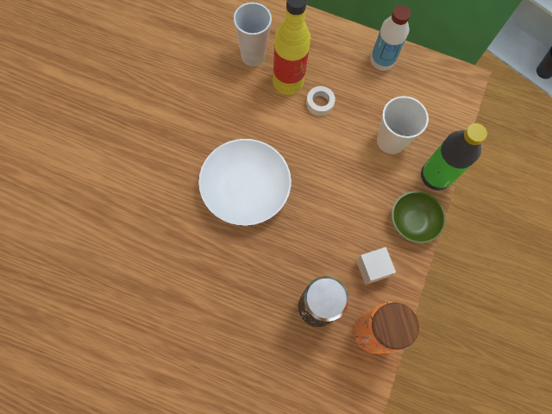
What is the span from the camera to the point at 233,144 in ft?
2.998

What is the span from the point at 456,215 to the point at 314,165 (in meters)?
0.918

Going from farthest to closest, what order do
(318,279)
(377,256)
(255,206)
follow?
1. (255,206)
2. (377,256)
3. (318,279)

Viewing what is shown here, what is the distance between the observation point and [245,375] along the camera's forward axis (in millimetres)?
828

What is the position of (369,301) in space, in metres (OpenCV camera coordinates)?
(0.159, 0.160, 0.869)

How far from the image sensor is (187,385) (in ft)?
2.692

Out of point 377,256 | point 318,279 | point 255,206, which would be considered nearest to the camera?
point 318,279

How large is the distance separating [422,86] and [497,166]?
2.908 feet

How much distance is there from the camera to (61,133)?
3.088 ft

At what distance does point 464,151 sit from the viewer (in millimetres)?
792

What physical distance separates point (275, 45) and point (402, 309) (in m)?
0.474

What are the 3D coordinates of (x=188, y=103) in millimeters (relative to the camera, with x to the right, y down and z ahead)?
(-165, -196, 967)

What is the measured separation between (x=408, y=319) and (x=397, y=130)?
0.388 meters

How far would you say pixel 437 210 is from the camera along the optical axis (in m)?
0.901

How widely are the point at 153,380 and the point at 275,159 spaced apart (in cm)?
42.3

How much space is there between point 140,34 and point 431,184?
62.7 centimetres

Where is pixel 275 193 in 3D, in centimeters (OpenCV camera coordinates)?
(-0.1, -2.4, 90.9)

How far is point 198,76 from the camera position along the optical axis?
38.77 inches

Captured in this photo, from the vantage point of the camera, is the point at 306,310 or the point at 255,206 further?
the point at 255,206

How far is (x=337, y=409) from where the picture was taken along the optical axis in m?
0.818

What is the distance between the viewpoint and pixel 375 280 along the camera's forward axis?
865 mm

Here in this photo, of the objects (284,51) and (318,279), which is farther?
(284,51)

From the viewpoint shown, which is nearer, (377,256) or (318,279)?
(318,279)
